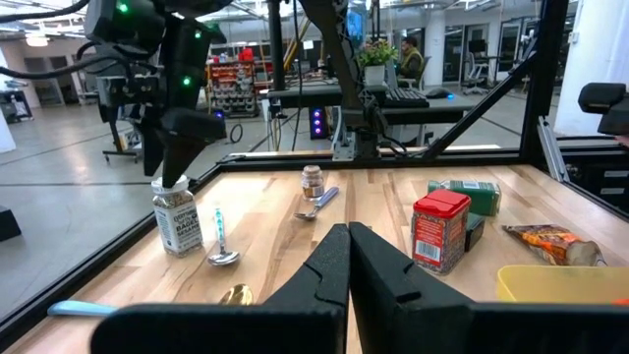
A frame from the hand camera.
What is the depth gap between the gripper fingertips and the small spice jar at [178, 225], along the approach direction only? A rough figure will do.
Approximately 29 cm.
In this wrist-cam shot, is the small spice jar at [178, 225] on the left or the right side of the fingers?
Left!
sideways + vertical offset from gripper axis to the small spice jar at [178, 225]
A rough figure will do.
20 cm left / 15 cm down.
